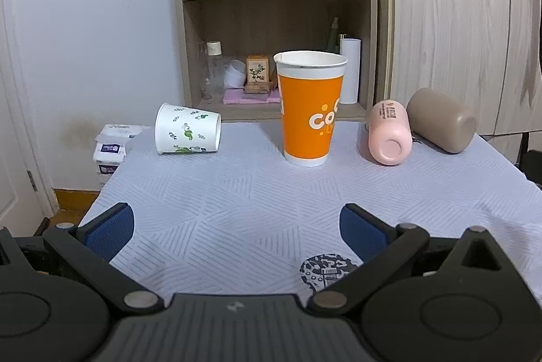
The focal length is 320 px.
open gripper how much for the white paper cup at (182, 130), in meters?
0.062
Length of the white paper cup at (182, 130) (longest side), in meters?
0.090
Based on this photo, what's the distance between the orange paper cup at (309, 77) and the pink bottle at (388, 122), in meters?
0.131
